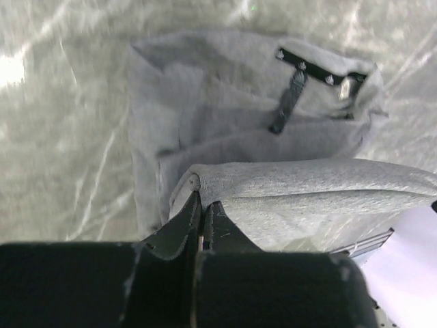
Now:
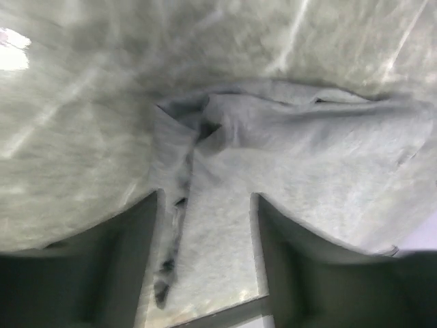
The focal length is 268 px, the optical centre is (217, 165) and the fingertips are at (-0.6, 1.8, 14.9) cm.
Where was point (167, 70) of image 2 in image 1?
[134, 11]
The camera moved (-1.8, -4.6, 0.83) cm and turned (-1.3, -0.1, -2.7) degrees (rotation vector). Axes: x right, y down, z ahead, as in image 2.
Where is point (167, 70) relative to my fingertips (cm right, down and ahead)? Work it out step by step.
In image 1: (134, 11)
Lens distortion: small
With the camera's turn undone = (134, 11) rotated by (1.3, 0.1, 2.7) degrees = (141, -1)
Shift in y = -1 - 70 = -71 px
Pixels from centre = -1 - 165 = -166 px
Depth = (focal length · move down - pixels from centre · move ahead) / shift = (268 · (-4.6) - (-166) · 0.83) / (-71) = (-1232.8 - (-137.78)) / (-71) = -1095.02 / (-71) = 15.4 cm
Right of the camera = (x - centre x) · depth / focal length = (167 - 217) · 15.4 / 268 = -2.9 cm
Down from the camera = (y - centre y) · depth / focal length = (70 - 165) · 15.4 / 268 = -5.5 cm
Offset = (right, down, depth) - fingertips = (-2.9, -5.5, 15.4) - (-0.6, 1.8, 14.9) = (-2.3, -7.3, 0.5) cm
Between the fingers? no
